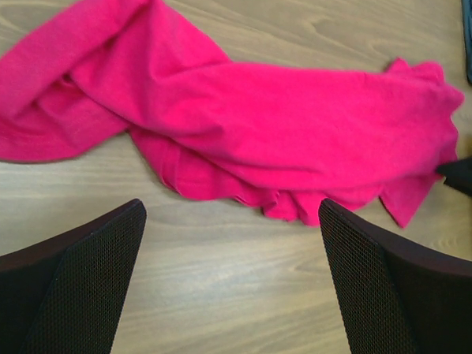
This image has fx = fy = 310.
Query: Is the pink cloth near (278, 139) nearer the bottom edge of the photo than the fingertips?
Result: no
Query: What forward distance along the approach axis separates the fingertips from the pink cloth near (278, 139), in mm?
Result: 121mm
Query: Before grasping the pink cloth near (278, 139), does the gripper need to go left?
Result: no
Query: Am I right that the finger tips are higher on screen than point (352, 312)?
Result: yes
